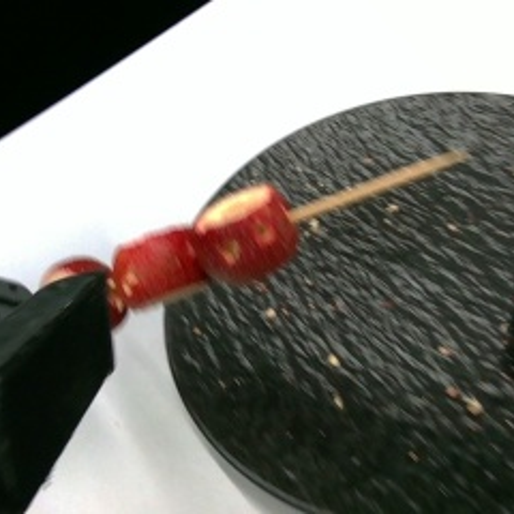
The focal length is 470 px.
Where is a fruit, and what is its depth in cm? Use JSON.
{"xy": [245, 230], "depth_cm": 13.0}
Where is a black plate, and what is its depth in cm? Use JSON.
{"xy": [315, 384], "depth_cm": 17.3}
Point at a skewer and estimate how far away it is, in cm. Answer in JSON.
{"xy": [418, 170], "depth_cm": 22.5}
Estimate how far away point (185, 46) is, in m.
0.461
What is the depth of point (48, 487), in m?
0.197
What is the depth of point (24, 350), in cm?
6.6
